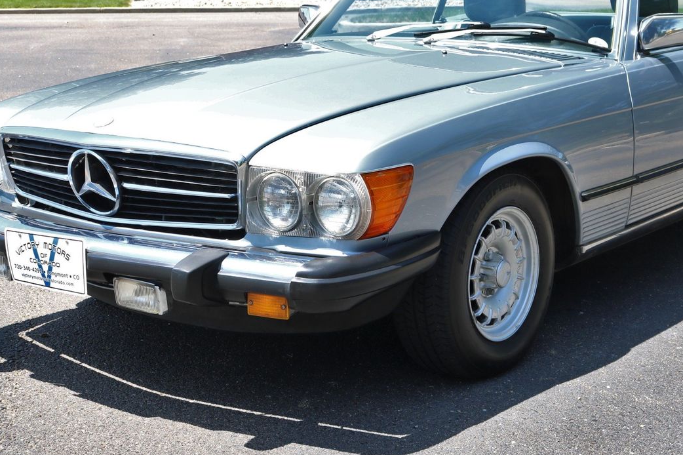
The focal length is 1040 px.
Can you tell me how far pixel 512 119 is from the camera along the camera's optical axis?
11.9 feet

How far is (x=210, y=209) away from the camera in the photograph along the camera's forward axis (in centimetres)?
334

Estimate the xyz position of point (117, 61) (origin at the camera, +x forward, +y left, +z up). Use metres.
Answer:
(13.53, 2.88, 2.13)

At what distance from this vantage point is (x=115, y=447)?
3.29 m

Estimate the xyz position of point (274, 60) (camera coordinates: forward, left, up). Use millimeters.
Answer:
(4374, 279, 700)

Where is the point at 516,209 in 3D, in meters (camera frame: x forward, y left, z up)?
(3.71, -0.63, 0.06)

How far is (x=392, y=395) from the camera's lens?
3.65 meters

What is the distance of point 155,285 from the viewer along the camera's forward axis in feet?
10.8

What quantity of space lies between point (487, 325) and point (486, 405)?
13.5 inches

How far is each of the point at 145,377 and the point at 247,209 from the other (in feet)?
3.10

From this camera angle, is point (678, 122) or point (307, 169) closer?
point (307, 169)

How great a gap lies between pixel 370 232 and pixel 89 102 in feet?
4.13

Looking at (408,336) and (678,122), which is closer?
(408,336)

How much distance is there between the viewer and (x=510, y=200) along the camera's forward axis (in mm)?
3658

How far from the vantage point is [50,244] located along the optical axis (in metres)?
3.49

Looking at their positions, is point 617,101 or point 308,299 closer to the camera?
point 308,299

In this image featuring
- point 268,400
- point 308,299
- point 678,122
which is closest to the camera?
point 308,299

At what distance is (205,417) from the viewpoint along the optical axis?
138 inches

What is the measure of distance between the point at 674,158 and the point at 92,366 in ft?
8.45

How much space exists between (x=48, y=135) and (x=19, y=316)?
1.18 m

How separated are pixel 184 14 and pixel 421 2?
19613 mm

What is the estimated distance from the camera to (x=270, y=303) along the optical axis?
3.15 meters

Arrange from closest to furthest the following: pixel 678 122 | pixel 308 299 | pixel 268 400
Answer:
pixel 308 299
pixel 268 400
pixel 678 122
